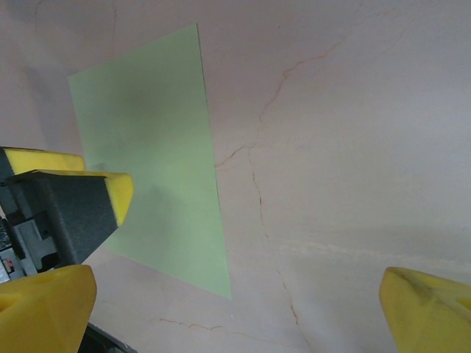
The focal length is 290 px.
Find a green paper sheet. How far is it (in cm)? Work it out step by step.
Pixel: (140, 102)
Opposite edges: (132, 51), (161, 271)
Size in the image = sqrt((161 - 132)^2 + (271 - 51)^2) = 222 px
Physical size: about 19.3 cm
Distance from the camera = focal length * physical size / size in the image = 290 * 19.3 / 222 = 25.2 cm
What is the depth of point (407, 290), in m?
0.080
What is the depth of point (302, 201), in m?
0.162
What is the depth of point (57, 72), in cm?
31.2
